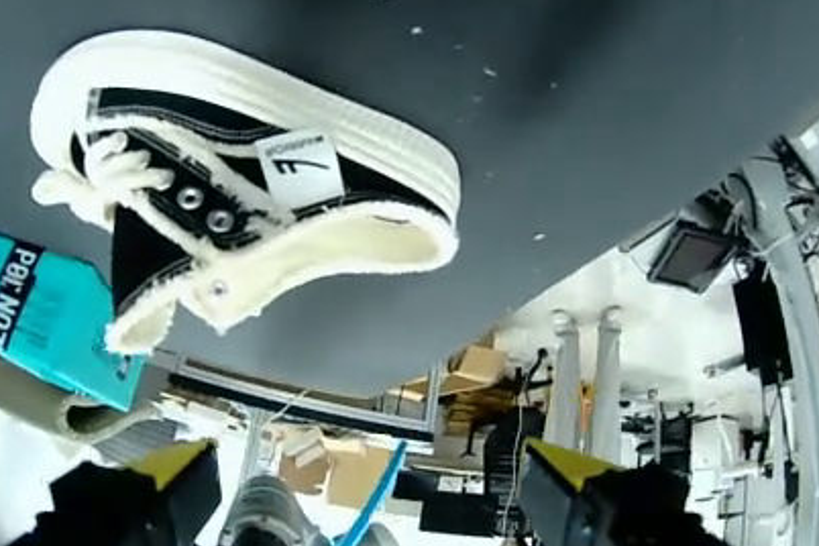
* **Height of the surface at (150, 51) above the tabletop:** 0.7 inches
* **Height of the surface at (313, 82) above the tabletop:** 0.0 inches
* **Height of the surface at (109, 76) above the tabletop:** 1.3 inches
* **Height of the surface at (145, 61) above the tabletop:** 0.9 inches
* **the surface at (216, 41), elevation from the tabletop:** 0.0 inches
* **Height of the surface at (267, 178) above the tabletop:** 2.4 inches
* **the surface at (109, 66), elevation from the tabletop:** 1.2 inches
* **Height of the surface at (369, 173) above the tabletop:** 1.5 inches
